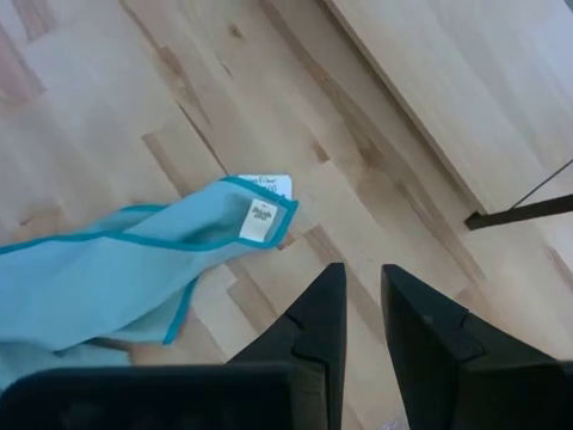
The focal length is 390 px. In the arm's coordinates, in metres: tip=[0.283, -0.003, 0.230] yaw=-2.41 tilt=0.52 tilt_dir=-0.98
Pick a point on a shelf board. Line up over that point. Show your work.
Shelf board: pixel (480, 108)
Going straight down, the gripper lands at: (324, 277)
Gap right in the picture ≈ 0.140 m
Gap up in the picture ≈ 0.153 m
Picture right, in the arm's axes = (cos(yaw), sin(yaw)) = (cos(-2.41), sin(-2.41)) = (-0.744, -0.668)
Picture up, in the arm's axes = (-sin(yaw), cos(yaw)) = (0.668, -0.744)
Move = gap right × picture right + gap up × picture up = 0.140 × (-0.744, -0.668) + 0.153 × (0.668, -0.744) = (-0.002, -0.207) m
Goal = tip + move = (0.283, -0.003) + (-0.002, -0.207) = (0.281, -0.210) m
Distance to move = √((-0.002)² + (-0.207)²) = 0.207 m
Lined up to begin with (within 0.02 m)? 0.207 ≥ 0.02, so no
